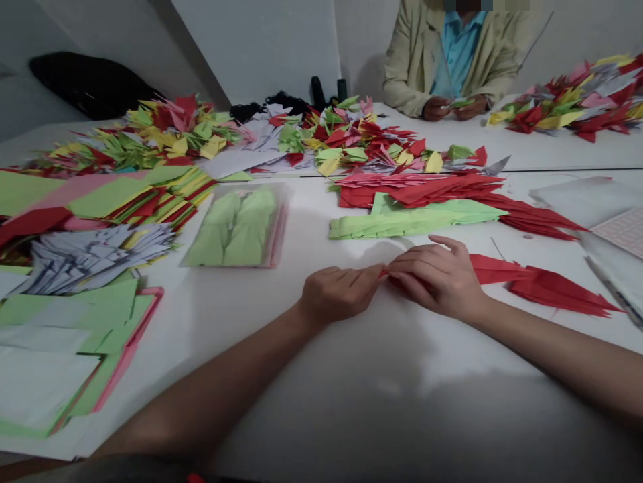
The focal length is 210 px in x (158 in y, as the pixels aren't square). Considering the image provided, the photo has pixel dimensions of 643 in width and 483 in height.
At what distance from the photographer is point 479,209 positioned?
1.097 feet

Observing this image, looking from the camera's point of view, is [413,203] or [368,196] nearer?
[413,203]

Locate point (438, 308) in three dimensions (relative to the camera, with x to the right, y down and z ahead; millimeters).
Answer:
(128, 97, 216)

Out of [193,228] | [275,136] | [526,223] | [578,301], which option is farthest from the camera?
[275,136]

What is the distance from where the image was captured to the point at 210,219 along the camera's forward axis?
41.0cm

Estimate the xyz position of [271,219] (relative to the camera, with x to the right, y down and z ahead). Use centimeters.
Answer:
(-8.6, -5.1, 39.4)

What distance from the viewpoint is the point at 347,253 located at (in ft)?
1.187

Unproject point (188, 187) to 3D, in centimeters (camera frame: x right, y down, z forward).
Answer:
(-29.4, -15.9, 51.5)

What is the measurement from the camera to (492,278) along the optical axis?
284 millimetres

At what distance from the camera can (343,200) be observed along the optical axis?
16.83 inches

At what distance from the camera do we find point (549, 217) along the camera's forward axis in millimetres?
306

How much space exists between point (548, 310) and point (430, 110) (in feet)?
2.369

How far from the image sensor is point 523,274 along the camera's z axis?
271mm

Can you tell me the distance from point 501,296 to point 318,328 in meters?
0.258

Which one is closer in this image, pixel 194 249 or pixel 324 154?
pixel 194 249

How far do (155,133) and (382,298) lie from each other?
704mm

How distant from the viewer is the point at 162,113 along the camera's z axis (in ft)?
1.903

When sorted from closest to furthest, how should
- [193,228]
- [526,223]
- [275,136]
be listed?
1. [526,223]
2. [193,228]
3. [275,136]

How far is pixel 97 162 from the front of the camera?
26.62 inches

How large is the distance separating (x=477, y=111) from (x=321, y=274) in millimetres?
759

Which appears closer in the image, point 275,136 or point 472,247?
point 472,247

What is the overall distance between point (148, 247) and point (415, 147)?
61.2 centimetres

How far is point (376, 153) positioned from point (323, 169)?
130mm
